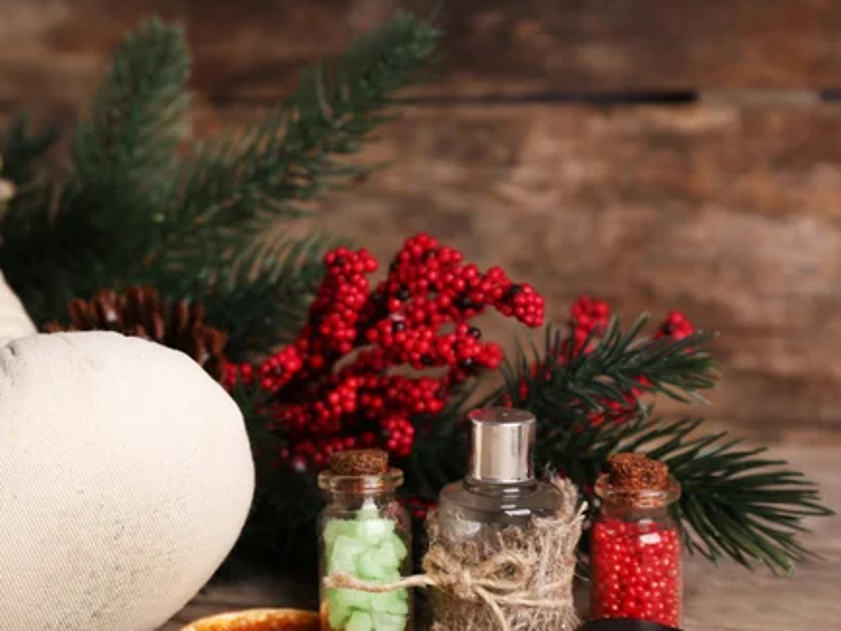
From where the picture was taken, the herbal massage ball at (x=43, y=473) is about 444 millimetres away.
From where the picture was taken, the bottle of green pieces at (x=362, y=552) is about 476 millimetres away.
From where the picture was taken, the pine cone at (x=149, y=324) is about 511 millimetres away.
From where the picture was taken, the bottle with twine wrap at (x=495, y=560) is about 461 millimetres away.
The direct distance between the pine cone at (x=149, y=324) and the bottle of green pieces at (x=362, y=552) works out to 90 millimetres.
